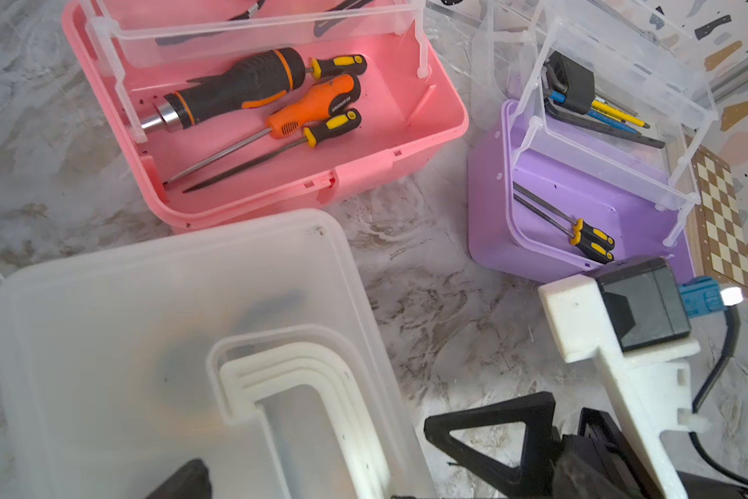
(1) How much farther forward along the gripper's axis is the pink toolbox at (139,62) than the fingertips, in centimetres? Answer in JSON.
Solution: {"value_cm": 17.6}
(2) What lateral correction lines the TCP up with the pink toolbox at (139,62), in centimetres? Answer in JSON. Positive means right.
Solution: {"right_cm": -14.5}
